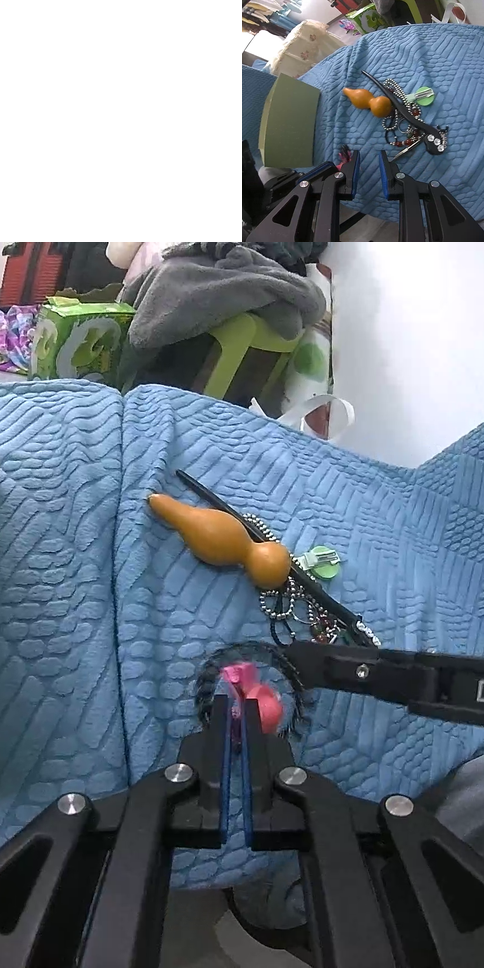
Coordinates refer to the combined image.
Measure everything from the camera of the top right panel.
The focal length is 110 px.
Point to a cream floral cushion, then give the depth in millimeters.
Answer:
[301,46], 482 millimeters

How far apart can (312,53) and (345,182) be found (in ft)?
2.34

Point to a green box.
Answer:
(290,121)

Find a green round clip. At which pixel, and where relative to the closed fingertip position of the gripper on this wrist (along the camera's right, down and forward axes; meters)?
(425,96), offset (0.069, -0.070, -0.006)

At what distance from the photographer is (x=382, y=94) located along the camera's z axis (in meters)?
0.17

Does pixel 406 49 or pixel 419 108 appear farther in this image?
pixel 406 49

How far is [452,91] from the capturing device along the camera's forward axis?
0.368ft

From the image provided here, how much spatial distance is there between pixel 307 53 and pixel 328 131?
1.905ft

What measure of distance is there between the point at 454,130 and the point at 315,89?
0.27 m

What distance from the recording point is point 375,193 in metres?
0.14

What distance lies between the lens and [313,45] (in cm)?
54.2

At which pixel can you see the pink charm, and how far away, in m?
[343,155], 0.171 m

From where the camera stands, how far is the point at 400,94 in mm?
146

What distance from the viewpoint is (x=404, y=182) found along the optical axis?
6.5cm

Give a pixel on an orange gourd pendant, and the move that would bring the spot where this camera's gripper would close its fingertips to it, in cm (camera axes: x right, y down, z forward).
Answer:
[370,102], offset (0.3, -6.4, 1.8)

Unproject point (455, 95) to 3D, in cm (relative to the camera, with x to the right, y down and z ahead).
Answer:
(11.9, -3.4, 10.9)

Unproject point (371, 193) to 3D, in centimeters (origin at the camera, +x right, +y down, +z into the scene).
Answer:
(1.1, 10.3, 14.0)

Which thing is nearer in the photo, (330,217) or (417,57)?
(330,217)

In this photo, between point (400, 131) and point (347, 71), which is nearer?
point (400, 131)

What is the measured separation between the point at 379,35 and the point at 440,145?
0.783 feet

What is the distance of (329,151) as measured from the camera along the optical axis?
0.18m

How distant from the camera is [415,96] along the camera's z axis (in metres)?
0.13
